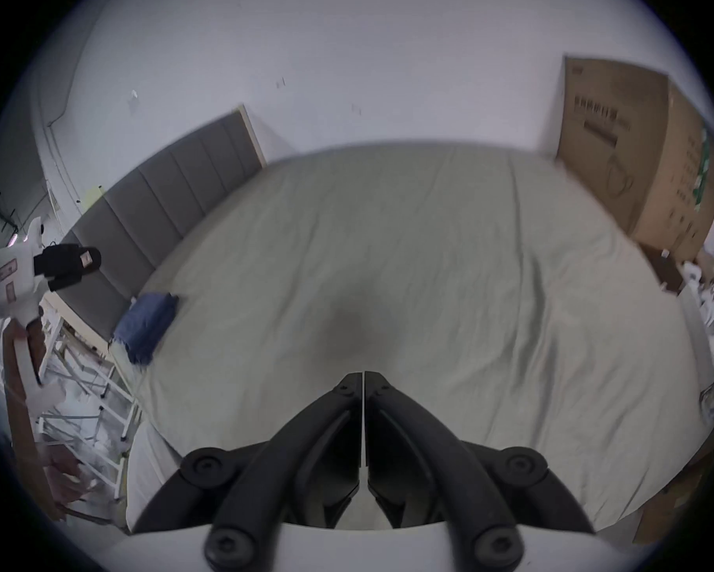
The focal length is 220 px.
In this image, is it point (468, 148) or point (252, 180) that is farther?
point (252, 180)

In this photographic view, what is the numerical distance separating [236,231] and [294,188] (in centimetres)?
24.2

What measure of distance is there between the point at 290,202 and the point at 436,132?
0.696 m

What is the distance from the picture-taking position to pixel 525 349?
0.227 meters

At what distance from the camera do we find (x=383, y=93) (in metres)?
0.701

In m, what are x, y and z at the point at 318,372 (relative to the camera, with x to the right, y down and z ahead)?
(-0.050, 0.112, 0.273)

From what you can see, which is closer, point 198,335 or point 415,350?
point 415,350

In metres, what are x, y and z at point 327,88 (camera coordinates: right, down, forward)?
(-0.135, -0.870, 0.727)

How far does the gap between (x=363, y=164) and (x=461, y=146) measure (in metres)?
0.420

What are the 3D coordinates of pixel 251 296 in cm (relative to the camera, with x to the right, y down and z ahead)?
(-19.7, 1.9, 38.8)

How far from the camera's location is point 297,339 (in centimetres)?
31.0

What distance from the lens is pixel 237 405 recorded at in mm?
255

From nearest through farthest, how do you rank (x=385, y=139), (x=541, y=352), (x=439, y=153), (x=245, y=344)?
(x=541, y=352)
(x=245, y=344)
(x=439, y=153)
(x=385, y=139)

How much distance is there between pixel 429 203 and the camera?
0.465 metres

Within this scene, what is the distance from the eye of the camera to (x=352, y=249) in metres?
0.412

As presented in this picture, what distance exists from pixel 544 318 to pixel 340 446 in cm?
32.5

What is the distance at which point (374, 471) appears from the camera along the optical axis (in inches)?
3.22

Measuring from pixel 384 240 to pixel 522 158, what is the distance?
720 mm

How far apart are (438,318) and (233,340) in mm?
325

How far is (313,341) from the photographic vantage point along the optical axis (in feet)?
0.997

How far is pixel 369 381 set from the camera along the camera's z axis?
95 mm

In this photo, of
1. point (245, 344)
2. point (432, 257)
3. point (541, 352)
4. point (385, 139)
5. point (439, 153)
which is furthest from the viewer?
point (385, 139)

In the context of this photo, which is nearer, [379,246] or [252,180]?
[379,246]
